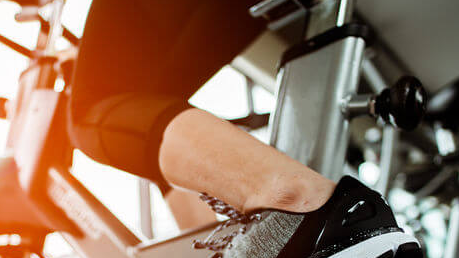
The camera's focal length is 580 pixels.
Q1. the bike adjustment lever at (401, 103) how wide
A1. About 2.2in

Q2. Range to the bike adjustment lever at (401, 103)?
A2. About 21.8in

